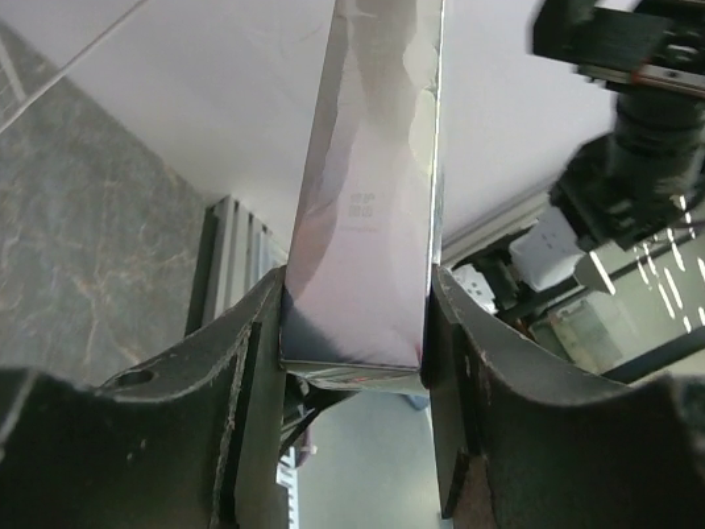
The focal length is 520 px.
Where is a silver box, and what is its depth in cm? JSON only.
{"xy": [364, 251], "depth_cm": 12.9}
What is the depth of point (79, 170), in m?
0.491
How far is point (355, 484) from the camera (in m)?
0.605
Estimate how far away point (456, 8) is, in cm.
60.7
